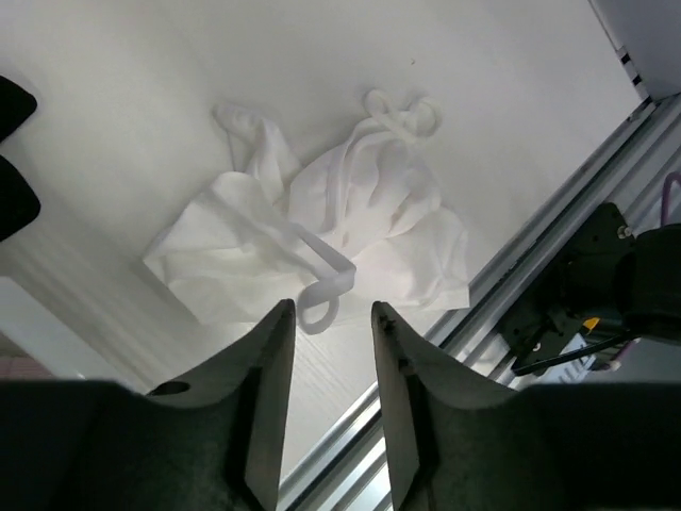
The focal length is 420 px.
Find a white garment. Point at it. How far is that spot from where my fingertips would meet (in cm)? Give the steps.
Where the fingertips would meet: at (336, 313), depth ~ 14.9 cm
White garment: at (358, 220), depth ~ 29.6 cm
Ahead = object depth - fingertip depth = 29.6 - 14.9 = 14.7 cm
Right of the fingertips ~ 1.3 cm
Down from the fingertips ~ -4.7 cm
Straight-line distance = sqrt(ahead**2 + right**2 + down**2) = sqrt(14.7**2 + 1.3**2 + (-4.7)**2) = 15.5 cm
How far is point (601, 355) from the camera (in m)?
0.438
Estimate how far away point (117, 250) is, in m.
0.280
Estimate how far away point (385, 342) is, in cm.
11.3
